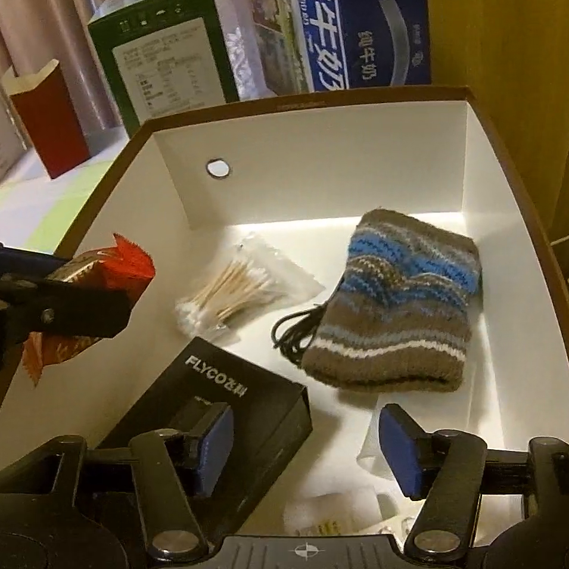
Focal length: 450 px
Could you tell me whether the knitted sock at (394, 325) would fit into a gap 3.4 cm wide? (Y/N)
N
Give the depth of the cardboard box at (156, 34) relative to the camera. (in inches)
It's 13.8 in away.
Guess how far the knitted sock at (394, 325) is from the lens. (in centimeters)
Somewhere near 23.9 cm.
